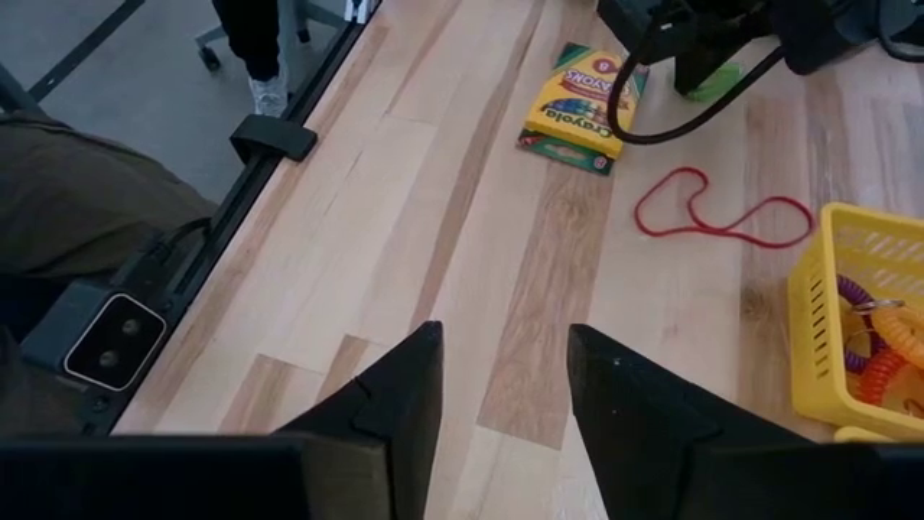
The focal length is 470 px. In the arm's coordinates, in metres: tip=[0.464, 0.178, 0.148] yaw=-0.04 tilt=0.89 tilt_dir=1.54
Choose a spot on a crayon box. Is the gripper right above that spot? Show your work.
Crayon box: at (581, 90)
Where the gripper would land: (485, 450)
Offset right in the picture: about 0.078 m
Offset up in the picture: about 0.253 m
Picture right, in the arm's axes = (cos(yaw), sin(yaw)) = (cos(-0.04), sin(-0.04)) = (0.999, -0.040)
Picture up, in the arm's axes = (-sin(yaw), cos(yaw)) = (0.040, 0.999)
Move = offset right * picture right + offset up * picture up = 0.078 * (0.999, -0.040) + 0.253 * (0.040, 0.999) = (0.088, 0.250) m
Goal = tip + move = (0.464, 0.178) + (0.088, 0.250) = (0.552, 0.428) m
Length of the move = sqrt(0.088^2 + 0.250^2) = 0.265 m
Lined up (within 0.02 m)? 0.265 >= 0.02, so no
